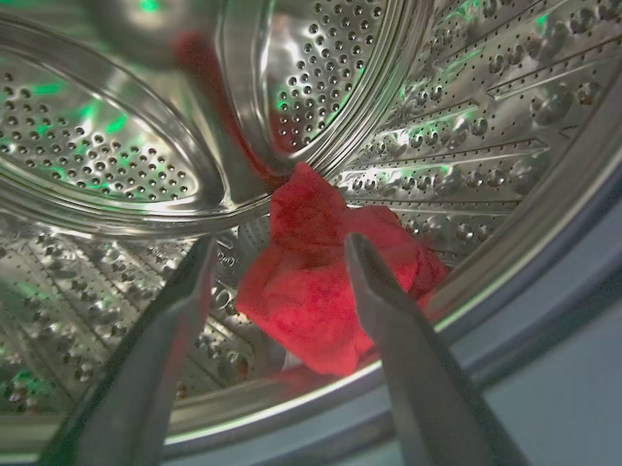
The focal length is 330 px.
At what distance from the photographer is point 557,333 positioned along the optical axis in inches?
5.38

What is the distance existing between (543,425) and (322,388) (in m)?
0.104

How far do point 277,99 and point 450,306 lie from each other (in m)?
0.288

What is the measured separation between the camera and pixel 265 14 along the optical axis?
0.314 m

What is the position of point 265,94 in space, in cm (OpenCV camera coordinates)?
(-5.0, -15.3, 35.7)

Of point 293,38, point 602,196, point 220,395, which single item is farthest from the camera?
point 293,38

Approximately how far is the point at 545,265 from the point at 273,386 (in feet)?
0.506

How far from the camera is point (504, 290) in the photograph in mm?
156

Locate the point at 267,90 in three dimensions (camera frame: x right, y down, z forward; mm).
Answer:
(-49, -157, 355)

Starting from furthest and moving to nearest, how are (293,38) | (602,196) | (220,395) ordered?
(293,38) > (220,395) > (602,196)

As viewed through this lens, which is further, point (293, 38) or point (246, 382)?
point (293, 38)

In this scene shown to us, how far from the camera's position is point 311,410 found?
0.599 ft

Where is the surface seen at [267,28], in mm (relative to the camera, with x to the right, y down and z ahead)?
(-45, -207, 323)

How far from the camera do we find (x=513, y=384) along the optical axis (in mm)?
143

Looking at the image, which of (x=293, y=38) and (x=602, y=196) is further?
(x=293, y=38)

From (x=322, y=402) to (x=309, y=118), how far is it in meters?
0.299

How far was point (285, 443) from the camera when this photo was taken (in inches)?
6.79

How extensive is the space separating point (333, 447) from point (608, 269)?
0.144 meters

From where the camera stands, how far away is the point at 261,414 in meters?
0.182

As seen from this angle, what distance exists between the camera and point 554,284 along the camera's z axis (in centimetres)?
14.0

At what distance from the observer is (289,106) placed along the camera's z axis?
1.208 ft

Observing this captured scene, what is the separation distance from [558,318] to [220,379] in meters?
0.178
